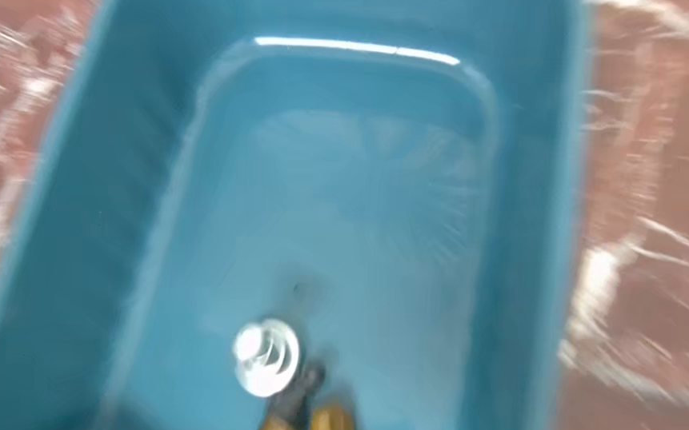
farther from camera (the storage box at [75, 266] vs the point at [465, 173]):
the point at [465, 173]
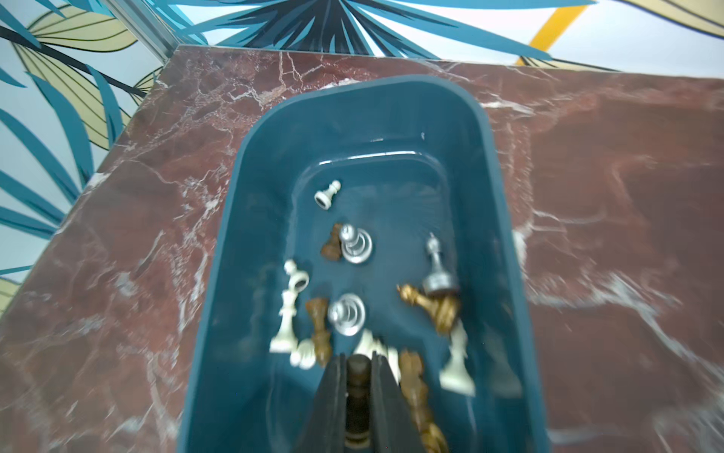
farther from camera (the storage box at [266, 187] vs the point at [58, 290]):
the point at [58, 290]
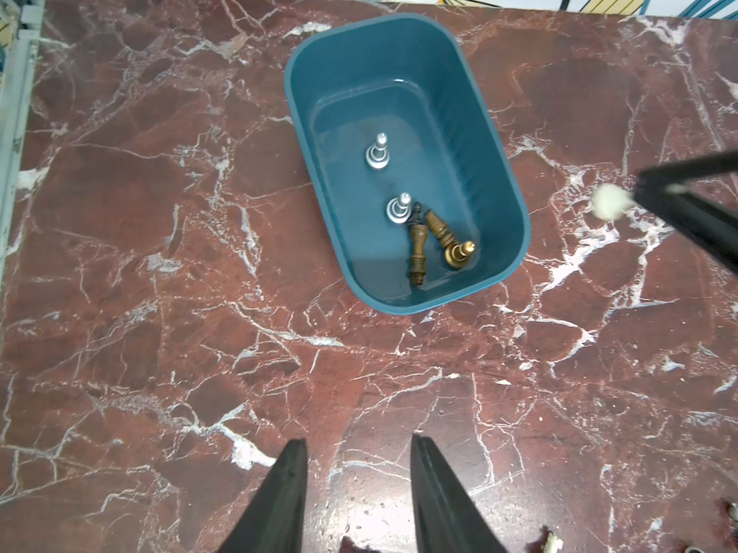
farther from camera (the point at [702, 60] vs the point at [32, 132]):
the point at [702, 60]
